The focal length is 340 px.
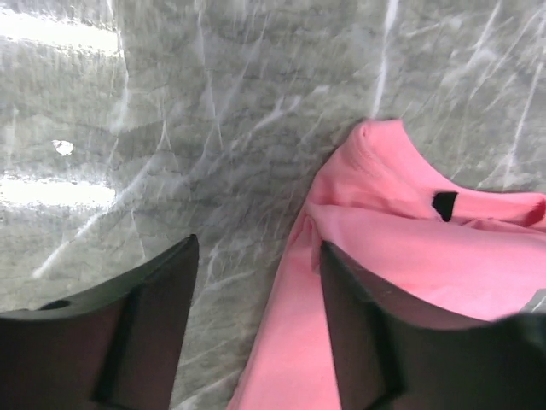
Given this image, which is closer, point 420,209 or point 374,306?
point 374,306

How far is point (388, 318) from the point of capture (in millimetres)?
66

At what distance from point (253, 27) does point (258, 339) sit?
160mm

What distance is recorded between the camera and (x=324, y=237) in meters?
0.16

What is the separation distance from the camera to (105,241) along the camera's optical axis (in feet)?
0.53

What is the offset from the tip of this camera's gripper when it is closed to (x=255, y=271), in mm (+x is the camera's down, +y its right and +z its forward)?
(19, -4, 45)

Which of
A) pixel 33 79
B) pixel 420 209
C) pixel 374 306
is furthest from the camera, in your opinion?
pixel 420 209

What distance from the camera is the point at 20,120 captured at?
0.13 metres

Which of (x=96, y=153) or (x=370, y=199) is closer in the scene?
(x=96, y=153)

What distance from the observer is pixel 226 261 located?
0.19 metres

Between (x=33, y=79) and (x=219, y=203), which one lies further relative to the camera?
(x=219, y=203)

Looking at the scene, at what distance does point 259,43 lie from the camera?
147 mm

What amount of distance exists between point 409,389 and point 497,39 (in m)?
0.20

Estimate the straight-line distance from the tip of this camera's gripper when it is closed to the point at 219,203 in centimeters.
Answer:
3.6

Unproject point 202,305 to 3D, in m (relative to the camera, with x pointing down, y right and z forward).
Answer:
(0.057, -0.040, 0.193)

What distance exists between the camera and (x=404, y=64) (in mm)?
171

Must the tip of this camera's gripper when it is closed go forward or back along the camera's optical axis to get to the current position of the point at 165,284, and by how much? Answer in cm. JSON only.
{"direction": "back", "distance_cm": 4.2}

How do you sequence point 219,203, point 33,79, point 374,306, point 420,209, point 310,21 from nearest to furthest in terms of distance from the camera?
point 374,306
point 33,79
point 310,21
point 219,203
point 420,209

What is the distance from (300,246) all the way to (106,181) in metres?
0.10

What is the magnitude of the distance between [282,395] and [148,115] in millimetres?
175

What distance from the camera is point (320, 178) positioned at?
17.8 centimetres

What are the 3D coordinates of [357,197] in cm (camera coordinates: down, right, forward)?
(-0.5, 4.5, 17.6)

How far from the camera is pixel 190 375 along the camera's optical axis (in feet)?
0.69

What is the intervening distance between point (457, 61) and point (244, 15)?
0.389 ft

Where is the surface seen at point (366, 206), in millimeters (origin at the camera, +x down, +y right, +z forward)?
(0, 51, 180)

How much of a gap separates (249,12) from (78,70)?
74mm

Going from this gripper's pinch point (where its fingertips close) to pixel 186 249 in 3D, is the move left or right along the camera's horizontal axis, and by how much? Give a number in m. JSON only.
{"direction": "left", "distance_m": 0.028}
